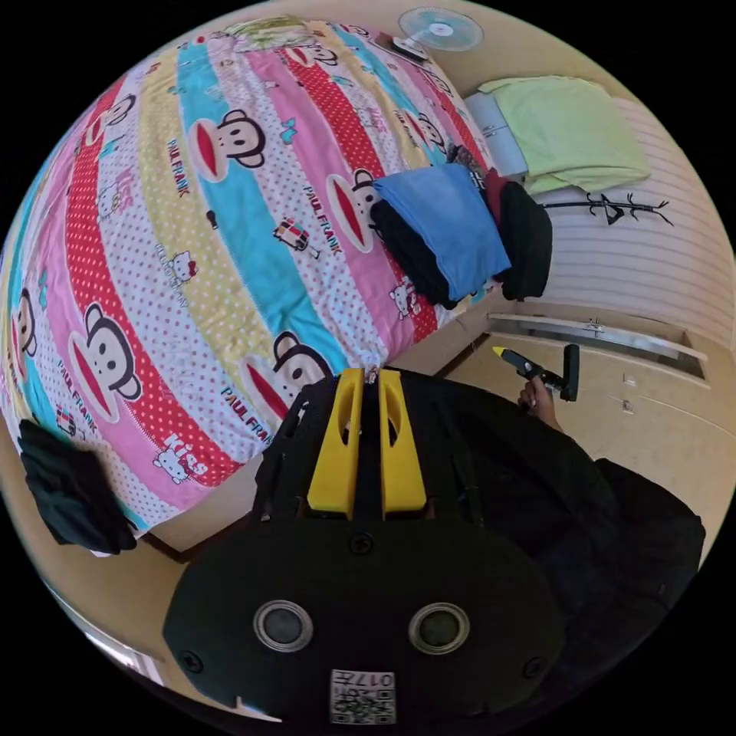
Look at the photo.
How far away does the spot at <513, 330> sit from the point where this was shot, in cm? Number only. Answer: 175.7
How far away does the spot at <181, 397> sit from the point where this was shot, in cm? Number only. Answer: 27.1
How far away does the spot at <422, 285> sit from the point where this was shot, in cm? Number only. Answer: 45.1
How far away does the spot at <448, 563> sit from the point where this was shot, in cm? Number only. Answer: 4.0
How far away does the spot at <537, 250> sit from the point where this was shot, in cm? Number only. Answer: 41.5
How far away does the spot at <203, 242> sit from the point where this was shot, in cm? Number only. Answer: 24.1
